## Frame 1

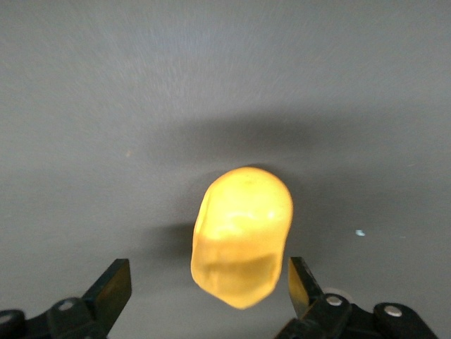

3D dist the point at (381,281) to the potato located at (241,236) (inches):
5.4
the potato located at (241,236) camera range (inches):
6.3
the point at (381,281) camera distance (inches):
8.5
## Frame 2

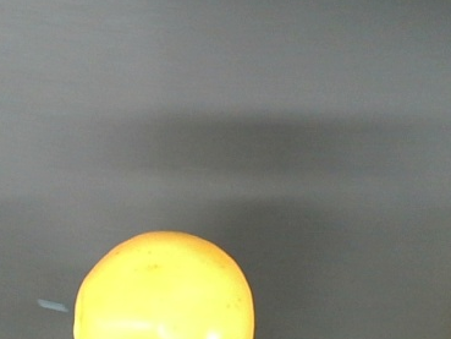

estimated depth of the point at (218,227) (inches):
10.6
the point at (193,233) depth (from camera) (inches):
10.5
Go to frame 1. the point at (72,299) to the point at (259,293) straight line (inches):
4.2
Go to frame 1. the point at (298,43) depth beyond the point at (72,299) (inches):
2.4
